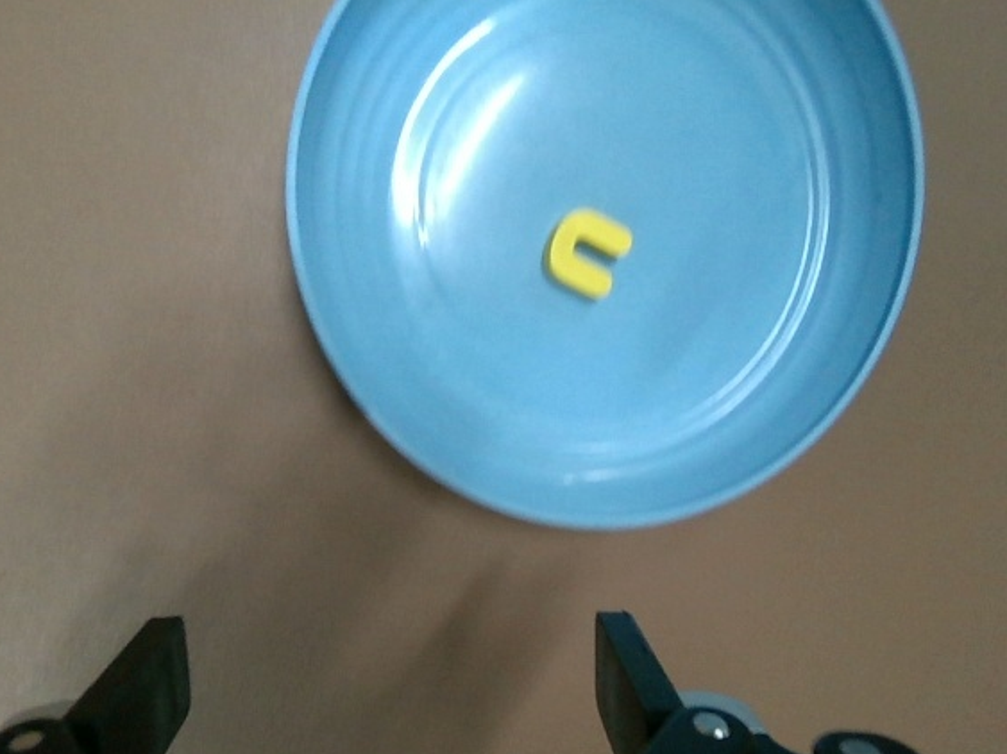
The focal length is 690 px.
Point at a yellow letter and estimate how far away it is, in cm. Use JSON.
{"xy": [566, 252], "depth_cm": 21.5}
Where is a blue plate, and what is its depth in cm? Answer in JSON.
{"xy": [397, 335], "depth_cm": 21.2}
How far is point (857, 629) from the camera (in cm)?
26.0
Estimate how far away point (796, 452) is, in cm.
21.7
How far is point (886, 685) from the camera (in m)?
0.265
